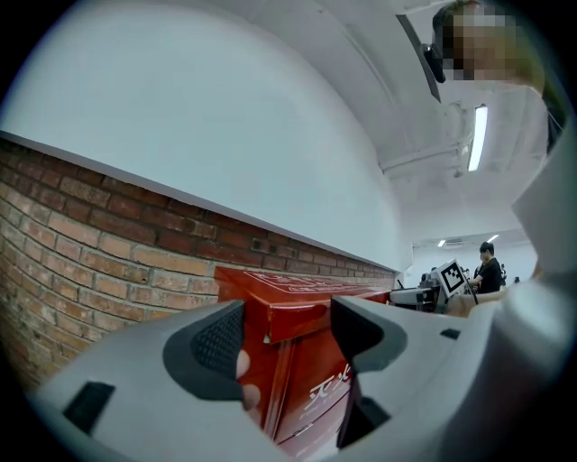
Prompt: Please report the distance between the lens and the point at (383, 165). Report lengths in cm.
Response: 163.4cm.

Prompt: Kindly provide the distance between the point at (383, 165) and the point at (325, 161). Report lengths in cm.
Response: 165.0cm.

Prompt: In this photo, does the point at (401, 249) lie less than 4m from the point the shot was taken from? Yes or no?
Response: Yes.

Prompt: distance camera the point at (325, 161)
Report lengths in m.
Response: 0.657m.

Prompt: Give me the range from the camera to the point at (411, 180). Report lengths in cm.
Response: 217.4cm.

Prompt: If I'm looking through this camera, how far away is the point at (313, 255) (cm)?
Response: 71.1cm.

